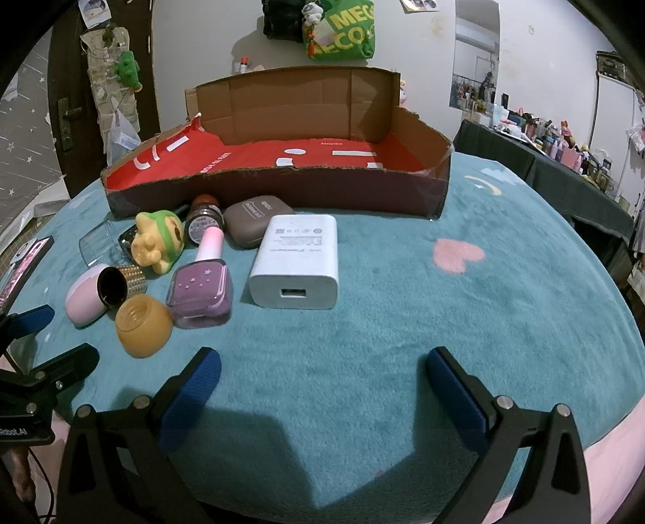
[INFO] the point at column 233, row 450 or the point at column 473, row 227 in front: The point at column 233, row 450
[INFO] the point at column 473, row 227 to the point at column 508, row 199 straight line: 15 centimetres
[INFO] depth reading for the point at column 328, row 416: 9 centimetres
